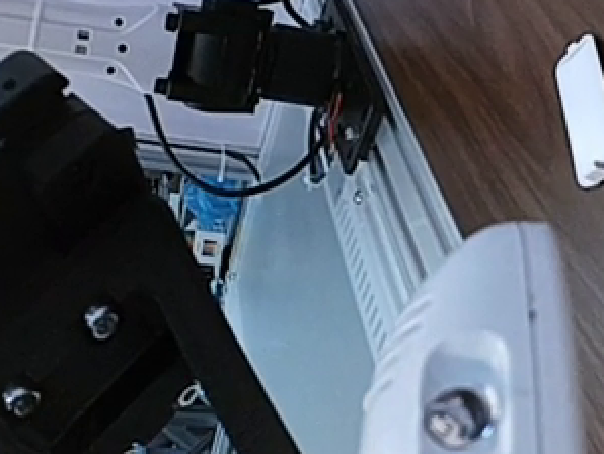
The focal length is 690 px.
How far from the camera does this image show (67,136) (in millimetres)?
118

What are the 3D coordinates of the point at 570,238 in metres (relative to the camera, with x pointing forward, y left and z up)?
(0.262, -0.107, -0.006)

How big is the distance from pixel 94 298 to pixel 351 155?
39.8 centimetres

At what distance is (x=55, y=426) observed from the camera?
0.118 meters

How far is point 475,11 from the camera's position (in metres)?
0.356

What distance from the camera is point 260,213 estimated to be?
2.691 feet

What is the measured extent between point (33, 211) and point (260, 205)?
70.9cm

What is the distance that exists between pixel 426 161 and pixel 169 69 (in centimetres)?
20.4

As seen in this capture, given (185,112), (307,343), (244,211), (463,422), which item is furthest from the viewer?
(244,211)

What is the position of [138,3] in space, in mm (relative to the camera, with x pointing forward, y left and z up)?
(708, 183, 235)

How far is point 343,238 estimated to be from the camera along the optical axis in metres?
0.525

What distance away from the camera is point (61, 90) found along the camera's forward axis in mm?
118

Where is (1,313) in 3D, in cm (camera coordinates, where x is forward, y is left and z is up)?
(11.4, 5.3, -1.6)

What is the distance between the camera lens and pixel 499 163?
1.049ft

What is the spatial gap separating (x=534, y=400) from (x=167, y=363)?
107 millimetres

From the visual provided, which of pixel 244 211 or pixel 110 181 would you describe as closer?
pixel 110 181

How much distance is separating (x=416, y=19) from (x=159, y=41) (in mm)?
183

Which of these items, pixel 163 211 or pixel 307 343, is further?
pixel 307 343

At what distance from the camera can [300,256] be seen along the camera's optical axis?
63.6 centimetres

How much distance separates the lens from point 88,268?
0.119 meters

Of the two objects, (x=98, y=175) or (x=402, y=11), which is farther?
(x=402, y=11)

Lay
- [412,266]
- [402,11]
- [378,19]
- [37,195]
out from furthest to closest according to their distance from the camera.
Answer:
[378,19]
[402,11]
[412,266]
[37,195]

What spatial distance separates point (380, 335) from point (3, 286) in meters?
0.347
